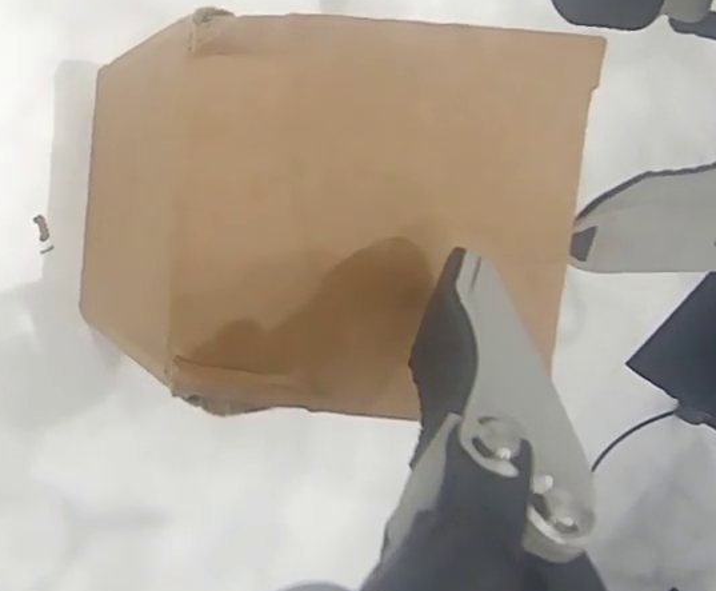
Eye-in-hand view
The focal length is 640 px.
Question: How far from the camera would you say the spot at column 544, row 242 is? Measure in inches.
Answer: Roughly 5.7 inches.

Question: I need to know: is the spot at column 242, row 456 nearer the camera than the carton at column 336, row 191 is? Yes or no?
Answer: No.

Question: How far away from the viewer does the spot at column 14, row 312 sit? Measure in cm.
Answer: Roughly 17.6 centimeters.

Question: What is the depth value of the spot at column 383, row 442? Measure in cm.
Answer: Roughly 27.4 centimeters.

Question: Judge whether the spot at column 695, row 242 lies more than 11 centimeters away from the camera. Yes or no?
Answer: Yes.

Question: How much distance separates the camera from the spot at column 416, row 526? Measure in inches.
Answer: Roughly 3.4 inches.

